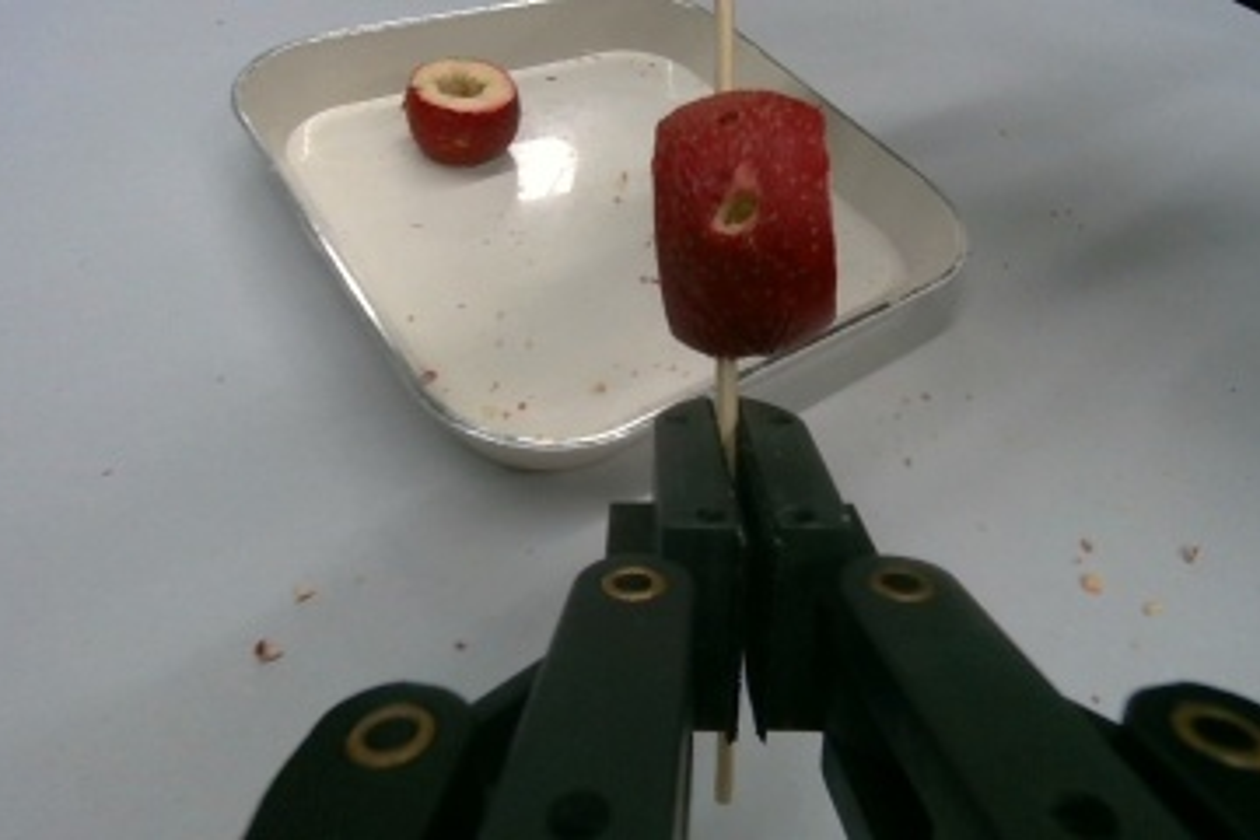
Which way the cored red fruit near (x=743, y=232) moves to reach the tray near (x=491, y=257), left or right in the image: left.
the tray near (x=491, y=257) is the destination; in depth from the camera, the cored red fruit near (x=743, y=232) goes farther
